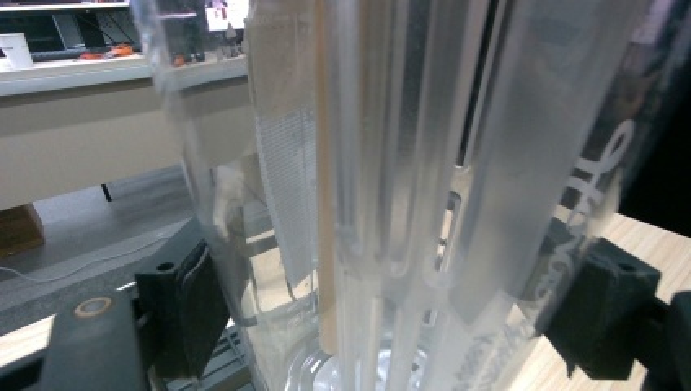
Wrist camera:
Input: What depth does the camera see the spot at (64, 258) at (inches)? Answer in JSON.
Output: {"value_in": 58.0}
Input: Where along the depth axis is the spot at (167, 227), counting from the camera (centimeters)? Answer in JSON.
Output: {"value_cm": 166.2}
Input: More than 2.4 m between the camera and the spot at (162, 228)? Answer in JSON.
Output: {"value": false}
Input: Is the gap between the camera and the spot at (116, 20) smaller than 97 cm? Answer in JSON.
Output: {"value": false}
